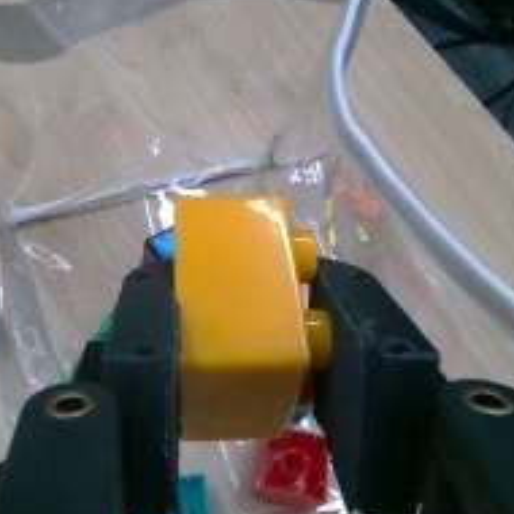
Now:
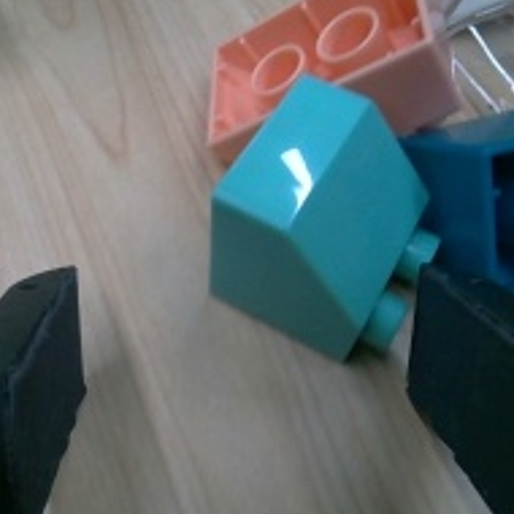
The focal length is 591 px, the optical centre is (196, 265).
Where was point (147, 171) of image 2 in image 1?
out of view
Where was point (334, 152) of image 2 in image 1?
out of view
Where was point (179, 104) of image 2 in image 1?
out of view
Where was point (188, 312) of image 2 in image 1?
out of view
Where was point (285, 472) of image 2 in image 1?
out of view
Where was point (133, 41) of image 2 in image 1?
out of view
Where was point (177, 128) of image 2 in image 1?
out of view
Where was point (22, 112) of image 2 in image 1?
out of view
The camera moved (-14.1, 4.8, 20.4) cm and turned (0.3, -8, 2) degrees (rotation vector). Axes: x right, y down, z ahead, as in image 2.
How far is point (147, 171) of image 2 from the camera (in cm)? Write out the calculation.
In image 1: out of view, so can't triangulate
Estimated depth ≈ 13.1 cm
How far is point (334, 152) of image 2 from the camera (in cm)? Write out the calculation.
In image 1: out of view, so can't triangulate
Estimated depth ≈ 9.1 cm
